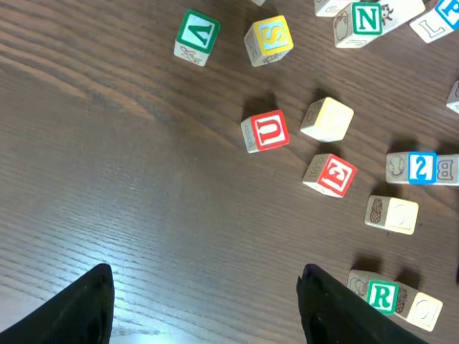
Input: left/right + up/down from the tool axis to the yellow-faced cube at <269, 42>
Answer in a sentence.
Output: Adjust 55 millimeters to the right and 56 millimeters up.
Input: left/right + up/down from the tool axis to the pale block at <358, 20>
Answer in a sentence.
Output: Adjust 138 millimeters to the right and 73 millimeters up.
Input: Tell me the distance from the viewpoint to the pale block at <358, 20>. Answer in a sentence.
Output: It's roughly 275 millimeters from the lens.
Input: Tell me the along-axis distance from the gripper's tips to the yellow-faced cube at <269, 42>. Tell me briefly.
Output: 215 millimeters forward.
